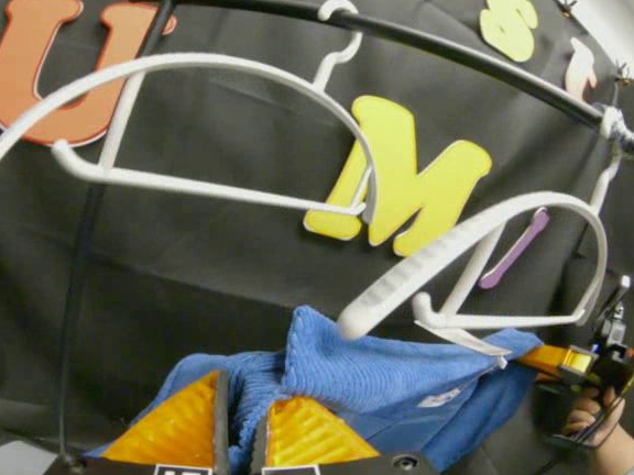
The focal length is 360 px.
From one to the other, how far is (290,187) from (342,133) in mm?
134

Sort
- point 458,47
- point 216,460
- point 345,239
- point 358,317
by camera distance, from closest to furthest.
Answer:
1. point 216,460
2. point 358,317
3. point 458,47
4. point 345,239

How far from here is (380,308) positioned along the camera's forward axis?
11.8 centimetres

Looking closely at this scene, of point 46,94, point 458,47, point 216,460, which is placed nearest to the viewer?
point 216,460

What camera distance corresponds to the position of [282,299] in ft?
2.086

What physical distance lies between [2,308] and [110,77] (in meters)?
0.674

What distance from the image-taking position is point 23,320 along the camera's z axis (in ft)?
1.645

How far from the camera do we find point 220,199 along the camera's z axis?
519 millimetres

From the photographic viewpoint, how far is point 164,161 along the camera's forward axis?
477 mm

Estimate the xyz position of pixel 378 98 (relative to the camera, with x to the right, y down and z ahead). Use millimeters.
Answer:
(112, -260, 543)

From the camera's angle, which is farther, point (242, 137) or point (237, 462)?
point (242, 137)

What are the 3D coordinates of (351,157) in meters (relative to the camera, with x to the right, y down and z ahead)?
(0.061, -0.149, 0.571)

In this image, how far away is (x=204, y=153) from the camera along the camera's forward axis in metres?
0.494

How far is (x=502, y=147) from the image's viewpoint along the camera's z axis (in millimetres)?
664

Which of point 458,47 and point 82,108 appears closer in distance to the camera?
point 458,47

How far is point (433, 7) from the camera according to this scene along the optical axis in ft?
1.683

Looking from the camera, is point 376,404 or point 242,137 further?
point 242,137

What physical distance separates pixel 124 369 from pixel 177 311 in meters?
0.224

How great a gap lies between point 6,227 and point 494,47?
1018 millimetres

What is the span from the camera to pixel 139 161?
0.462m

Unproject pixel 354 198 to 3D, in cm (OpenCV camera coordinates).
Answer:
(5.6, -6.3, 50.0)

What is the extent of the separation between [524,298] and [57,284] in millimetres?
1073

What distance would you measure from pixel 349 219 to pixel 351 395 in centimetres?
49.0
